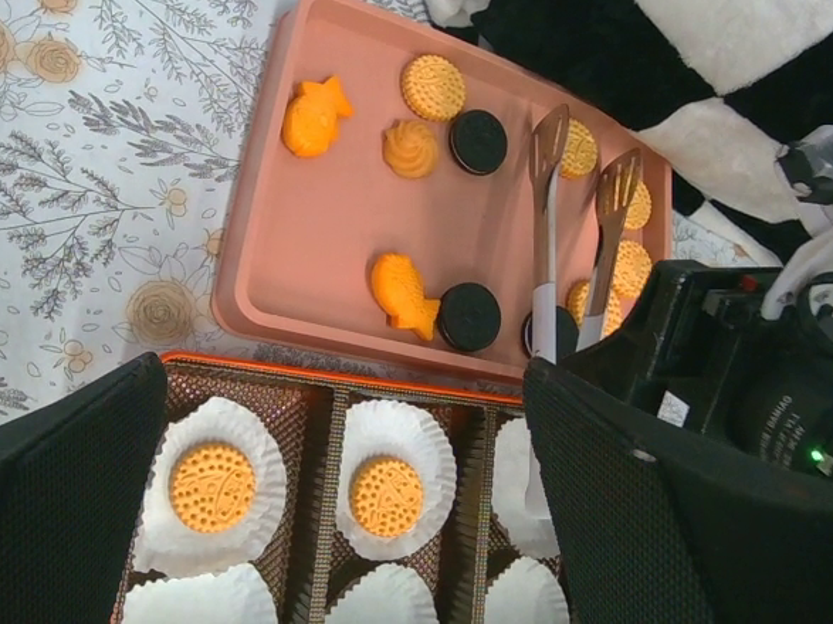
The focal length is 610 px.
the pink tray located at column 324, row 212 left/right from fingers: left by 1.7 cm
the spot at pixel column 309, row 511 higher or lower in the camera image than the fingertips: lower
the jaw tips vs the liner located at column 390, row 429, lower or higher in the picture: higher
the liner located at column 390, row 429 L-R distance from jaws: right by 2.6 cm
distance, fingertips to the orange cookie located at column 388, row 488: 25.4 cm
